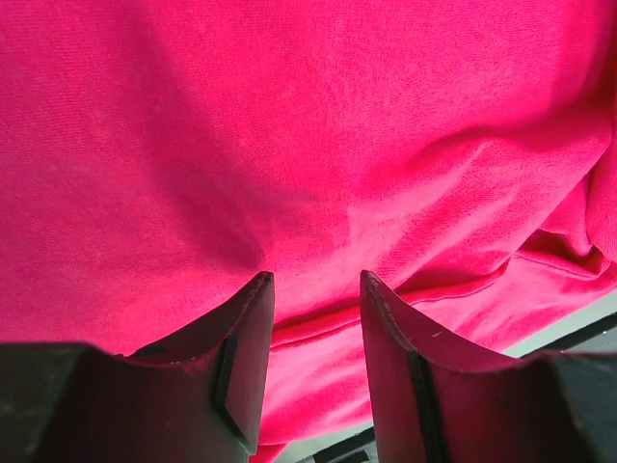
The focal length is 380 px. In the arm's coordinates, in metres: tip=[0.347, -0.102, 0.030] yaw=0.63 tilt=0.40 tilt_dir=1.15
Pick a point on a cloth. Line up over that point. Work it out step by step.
Cloth: at (194, 145)
Going straight down, the gripper lands at: (309, 267)
Offset right in the picture ≈ -0.034 m
Offset up in the picture ≈ 0.062 m
Picture right, in the arm's axes = (cos(yaw), sin(yaw)) = (cos(0.63), sin(0.63)) = (0.808, 0.589)
Picture up, in the arm's axes = (-sin(yaw), cos(yaw)) = (-0.589, 0.808)
Move = offset right · picture right + offset up · picture up = -0.034 · (0.808, 0.589) + 0.062 · (-0.589, 0.808) = (-0.064, 0.030) m
Target = tip + move = (0.347, -0.102) + (-0.064, 0.030) = (0.283, -0.072) m
Distance to move = √((-0.064)² + 0.030²) = 0.071 m
Lined up before moving (within 0.02 m)? 0.071 ≥ 0.02, so no
